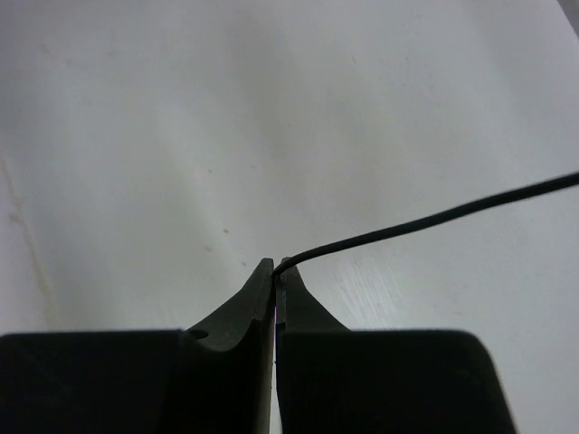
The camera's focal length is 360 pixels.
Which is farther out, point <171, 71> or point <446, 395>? point <171, 71>
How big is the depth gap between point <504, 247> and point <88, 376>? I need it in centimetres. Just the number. 36.6
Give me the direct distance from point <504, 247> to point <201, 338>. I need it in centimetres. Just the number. 41.6
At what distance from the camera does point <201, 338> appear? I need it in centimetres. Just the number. 7.0
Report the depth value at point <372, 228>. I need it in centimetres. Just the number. 39.8
